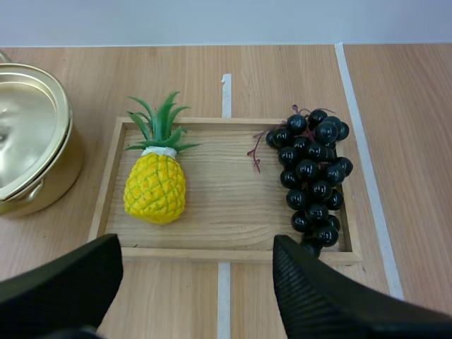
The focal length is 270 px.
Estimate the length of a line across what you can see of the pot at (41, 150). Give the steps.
Physical size: about 14.8 cm
Opposite edges: (41, 70), (41, 208)
Size in pixels = 208 - 70 = 138 px
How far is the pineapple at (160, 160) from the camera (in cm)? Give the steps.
Physical size: about 11.8 cm
Opposite edges: (157, 223), (164, 102)
Size in pixels = sqrt((164 - 157)^2 + (223 - 102)^2) = 121 px
Depth = focal length * physical size / size in pixels = 270 * 11.8 / 121 = 26.3 cm
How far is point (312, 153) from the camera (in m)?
0.26
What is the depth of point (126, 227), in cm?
28.5
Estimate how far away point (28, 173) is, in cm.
24.2
